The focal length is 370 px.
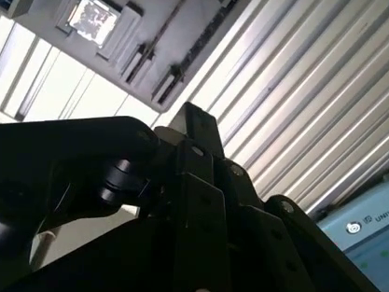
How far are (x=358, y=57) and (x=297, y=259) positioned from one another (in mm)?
328

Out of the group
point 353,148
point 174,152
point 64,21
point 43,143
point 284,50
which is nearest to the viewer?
point 43,143

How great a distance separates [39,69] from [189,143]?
0.961 feet

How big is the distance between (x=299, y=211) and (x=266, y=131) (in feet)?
0.932

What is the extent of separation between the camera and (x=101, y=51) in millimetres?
337

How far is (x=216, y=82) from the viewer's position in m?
0.372

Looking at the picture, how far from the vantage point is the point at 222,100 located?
381 mm

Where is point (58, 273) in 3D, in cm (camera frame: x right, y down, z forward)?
(-2.4, 2.3, 6.5)

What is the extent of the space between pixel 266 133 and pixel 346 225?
0.143 meters

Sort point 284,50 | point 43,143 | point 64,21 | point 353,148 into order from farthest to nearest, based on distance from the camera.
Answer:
point 353,148
point 284,50
point 64,21
point 43,143

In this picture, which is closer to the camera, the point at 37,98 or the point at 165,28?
the point at 165,28

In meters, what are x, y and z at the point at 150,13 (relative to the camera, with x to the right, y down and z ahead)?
(-0.041, -0.120, 0.329)

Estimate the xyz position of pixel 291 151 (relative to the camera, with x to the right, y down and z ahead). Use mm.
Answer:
(107, 6, 413)

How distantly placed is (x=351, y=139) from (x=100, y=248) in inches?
15.06

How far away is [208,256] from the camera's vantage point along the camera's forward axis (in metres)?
0.075

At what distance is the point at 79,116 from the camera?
15.28 inches

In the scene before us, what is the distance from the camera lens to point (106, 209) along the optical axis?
0.348 feet

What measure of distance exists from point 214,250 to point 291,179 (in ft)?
1.211

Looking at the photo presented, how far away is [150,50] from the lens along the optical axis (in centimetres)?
33.2

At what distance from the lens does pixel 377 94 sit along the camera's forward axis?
382mm

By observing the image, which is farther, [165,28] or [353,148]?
[353,148]

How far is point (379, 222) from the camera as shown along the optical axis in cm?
42.0

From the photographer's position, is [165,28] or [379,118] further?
[379,118]
